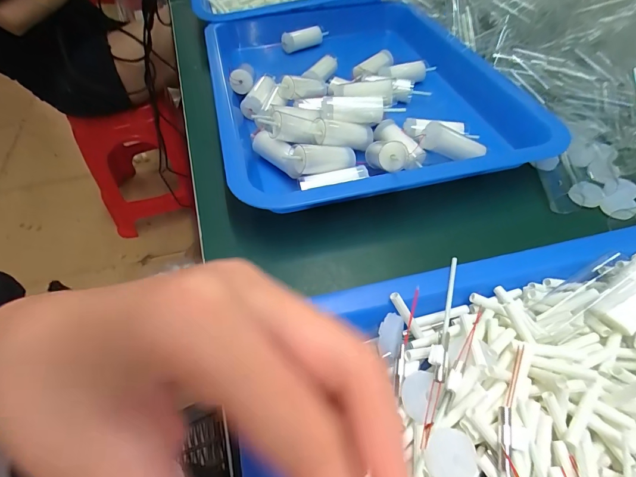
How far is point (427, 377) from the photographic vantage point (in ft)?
0.514

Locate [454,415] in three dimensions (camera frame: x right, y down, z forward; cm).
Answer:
(5.8, 7.6, 14.8)

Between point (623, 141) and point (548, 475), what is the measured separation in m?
0.276

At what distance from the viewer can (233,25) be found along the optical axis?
418 millimetres

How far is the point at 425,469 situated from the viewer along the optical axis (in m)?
0.141

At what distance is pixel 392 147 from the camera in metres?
0.233

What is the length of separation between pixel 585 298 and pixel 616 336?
2.1 centimetres

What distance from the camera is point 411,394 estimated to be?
0.155m

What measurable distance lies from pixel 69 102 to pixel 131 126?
16.2 centimetres

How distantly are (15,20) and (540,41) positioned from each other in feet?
2.772

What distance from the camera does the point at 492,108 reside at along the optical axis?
34.3 centimetres

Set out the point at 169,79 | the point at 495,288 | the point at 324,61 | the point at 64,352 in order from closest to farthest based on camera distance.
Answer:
the point at 64,352
the point at 495,288
the point at 324,61
the point at 169,79

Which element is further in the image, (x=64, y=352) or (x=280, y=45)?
(x=280, y=45)

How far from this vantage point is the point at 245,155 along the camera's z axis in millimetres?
284

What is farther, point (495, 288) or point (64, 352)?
point (495, 288)

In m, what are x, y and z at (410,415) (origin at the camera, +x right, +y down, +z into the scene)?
(0.041, 0.078, 0.152)

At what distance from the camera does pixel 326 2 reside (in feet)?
1.402

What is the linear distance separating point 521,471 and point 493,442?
0.046ft

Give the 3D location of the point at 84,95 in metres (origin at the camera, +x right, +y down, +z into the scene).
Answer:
(-0.525, -0.322, 0.777)

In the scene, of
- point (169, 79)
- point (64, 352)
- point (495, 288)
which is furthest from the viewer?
point (169, 79)

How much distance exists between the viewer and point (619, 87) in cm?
29.0

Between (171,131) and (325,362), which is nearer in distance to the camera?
(325,362)

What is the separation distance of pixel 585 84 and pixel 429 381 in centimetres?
30.2
